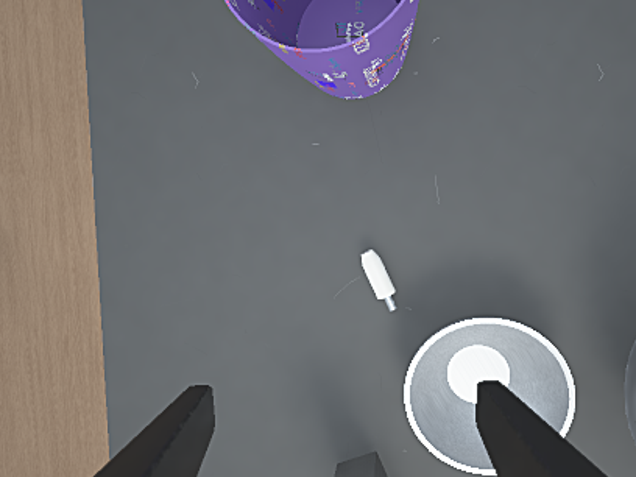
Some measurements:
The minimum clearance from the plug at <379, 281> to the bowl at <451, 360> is 28 millimeters.
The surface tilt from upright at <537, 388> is 47°.
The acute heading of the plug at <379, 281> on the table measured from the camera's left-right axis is 64°.
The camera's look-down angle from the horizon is 77°.
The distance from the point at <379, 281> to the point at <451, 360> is 72 millimeters.
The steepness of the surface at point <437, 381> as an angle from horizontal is 37°.
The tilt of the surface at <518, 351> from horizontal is 39°.
